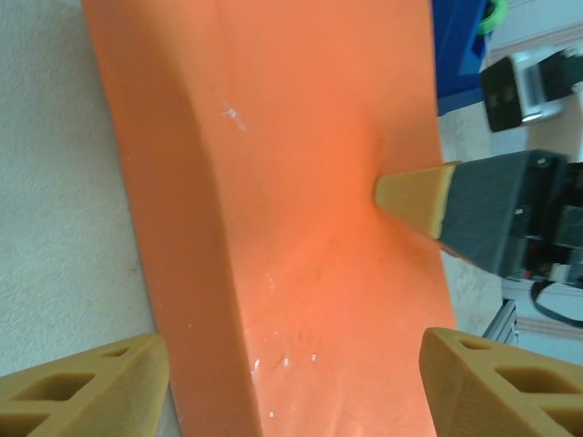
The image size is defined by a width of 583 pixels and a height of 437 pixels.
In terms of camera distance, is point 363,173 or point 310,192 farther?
point 363,173

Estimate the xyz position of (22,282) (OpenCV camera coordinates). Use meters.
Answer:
(-0.099, 0.025, 0.131)

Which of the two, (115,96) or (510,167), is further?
(510,167)

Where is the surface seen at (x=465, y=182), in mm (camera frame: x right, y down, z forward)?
(86, -16, 172)

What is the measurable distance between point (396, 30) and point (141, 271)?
173 millimetres

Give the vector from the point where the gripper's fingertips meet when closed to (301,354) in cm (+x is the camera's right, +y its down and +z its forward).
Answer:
(0.5, 2.5, 5.8)

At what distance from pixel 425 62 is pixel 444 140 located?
27.6 centimetres

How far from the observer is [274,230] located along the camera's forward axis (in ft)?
0.45

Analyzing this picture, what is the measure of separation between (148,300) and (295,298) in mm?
72

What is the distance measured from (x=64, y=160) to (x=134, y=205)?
3.2 centimetres

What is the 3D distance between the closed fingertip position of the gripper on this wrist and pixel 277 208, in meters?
0.06

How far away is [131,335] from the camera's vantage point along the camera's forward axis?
160mm

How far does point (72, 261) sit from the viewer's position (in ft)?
0.47

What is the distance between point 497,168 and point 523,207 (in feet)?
0.08

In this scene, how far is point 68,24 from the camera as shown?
14.3 centimetres

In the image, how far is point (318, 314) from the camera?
156 millimetres

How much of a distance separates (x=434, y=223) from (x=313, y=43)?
102mm

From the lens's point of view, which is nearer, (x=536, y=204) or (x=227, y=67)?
(x=227, y=67)

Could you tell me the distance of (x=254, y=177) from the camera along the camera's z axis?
0.433ft

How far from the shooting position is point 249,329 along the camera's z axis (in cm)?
13.1

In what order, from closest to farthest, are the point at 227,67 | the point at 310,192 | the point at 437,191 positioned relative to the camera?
the point at 227,67 → the point at 310,192 → the point at 437,191

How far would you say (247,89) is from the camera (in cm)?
12.9

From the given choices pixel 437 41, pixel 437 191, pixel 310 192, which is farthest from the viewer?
pixel 437 41

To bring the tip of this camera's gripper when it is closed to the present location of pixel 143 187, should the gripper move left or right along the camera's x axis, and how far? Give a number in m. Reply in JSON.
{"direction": "left", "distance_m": 0.059}

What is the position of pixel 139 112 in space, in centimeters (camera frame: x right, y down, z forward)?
(-5.5, -3.8, 13.1)

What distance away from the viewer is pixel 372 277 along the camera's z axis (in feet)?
0.60

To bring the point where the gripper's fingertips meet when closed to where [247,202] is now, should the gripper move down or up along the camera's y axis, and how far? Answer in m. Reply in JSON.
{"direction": "up", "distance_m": 0.039}
